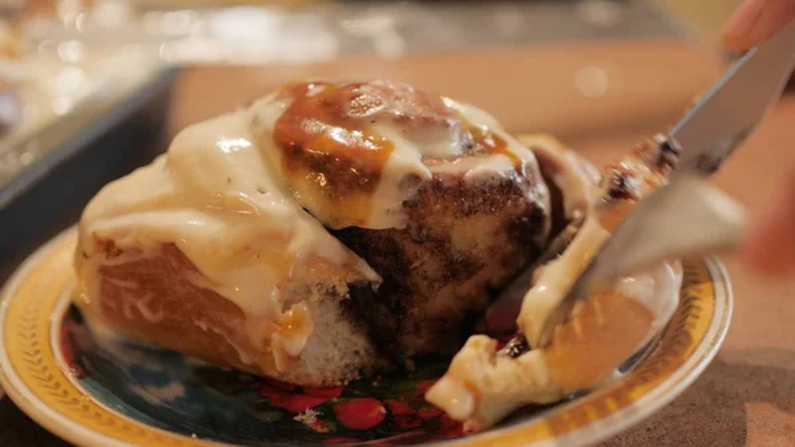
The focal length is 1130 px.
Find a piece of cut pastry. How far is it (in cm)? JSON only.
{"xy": [573, 340], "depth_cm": 22.8}
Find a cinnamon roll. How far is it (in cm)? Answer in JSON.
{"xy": [318, 232], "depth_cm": 24.6}
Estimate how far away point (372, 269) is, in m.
0.25
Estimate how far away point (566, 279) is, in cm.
23.4
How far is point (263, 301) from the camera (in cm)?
24.5
